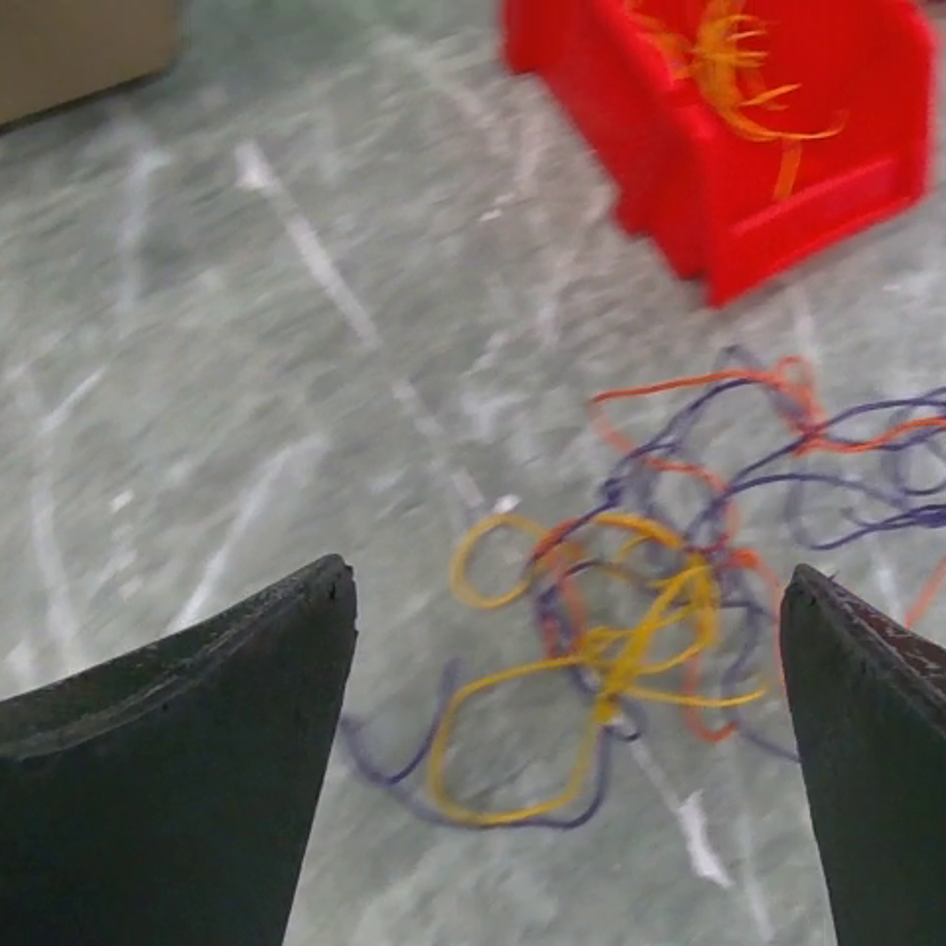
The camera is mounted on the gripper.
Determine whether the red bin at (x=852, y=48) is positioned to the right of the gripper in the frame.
yes
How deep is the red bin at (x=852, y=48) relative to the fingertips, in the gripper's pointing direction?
27 centimeters forward.
